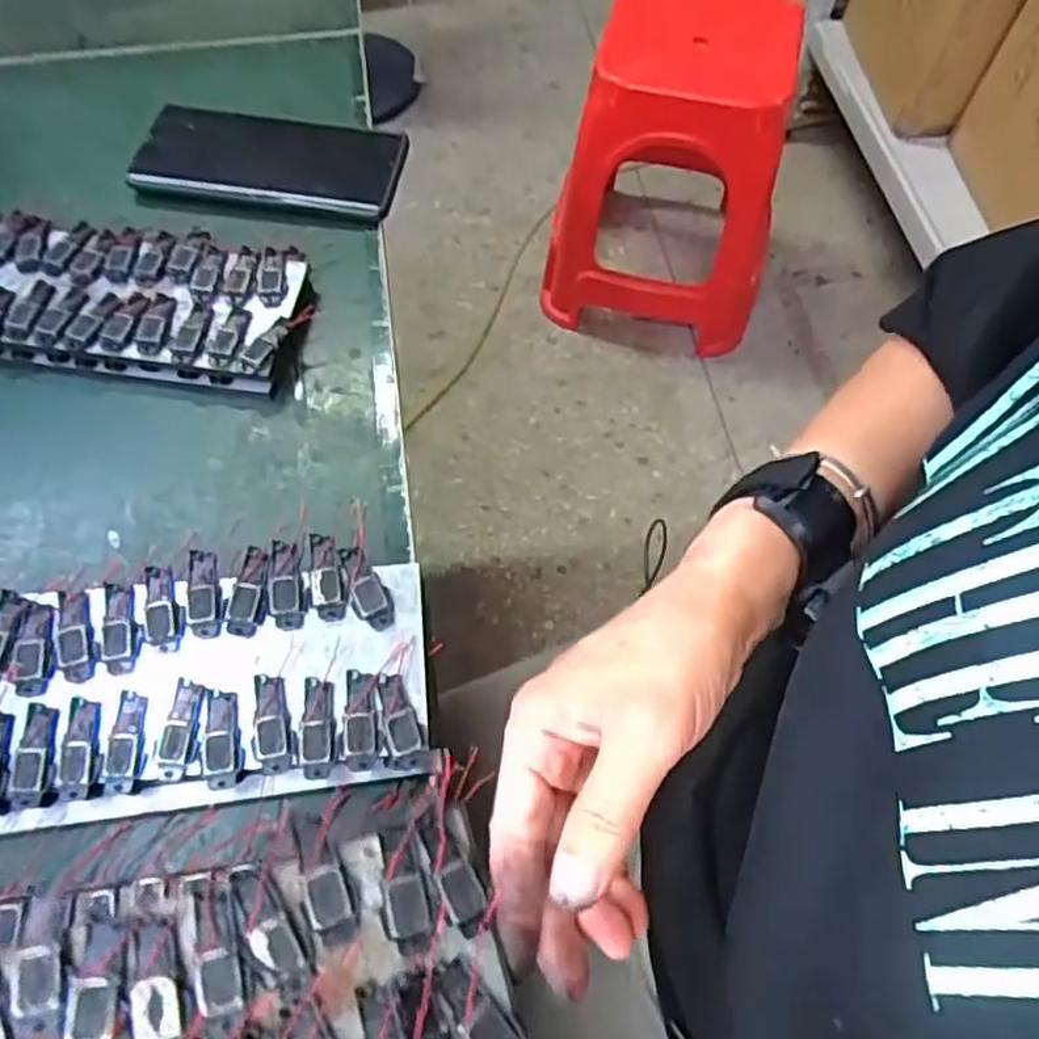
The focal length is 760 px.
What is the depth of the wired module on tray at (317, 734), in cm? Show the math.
Edge pixels: (318, 679), (316, 779)
Actual size ≈ 4.1 cm
Size in the image = √((318 − 316)² + (779 − 679)²) = 100 px
Distance from the camera = focal length × actual size ÷ size in the image = 760 × 4.1 ÷ 100 = 31.2 cm
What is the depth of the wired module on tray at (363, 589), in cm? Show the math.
Edge pixels: (341, 549), (387, 628)
Actual size ≈ 4.0 cm
Size in the image = √((387 − 341)² + (628 − 549)²) = 91 px
Distance from the camera = focal length × actual size ÷ size in the image = 760 × 4.0 ÷ 91 = 33.4 cm
